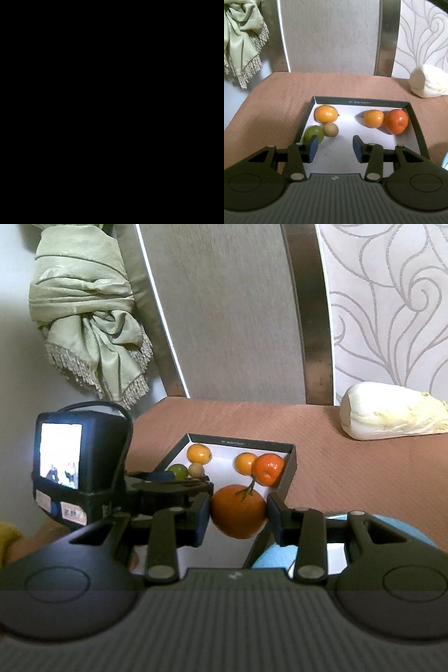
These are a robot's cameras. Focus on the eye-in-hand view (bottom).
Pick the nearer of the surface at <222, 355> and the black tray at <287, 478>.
the black tray at <287, 478>

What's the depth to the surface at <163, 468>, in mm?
356 millimetres

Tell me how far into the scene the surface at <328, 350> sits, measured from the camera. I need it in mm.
402 millimetres

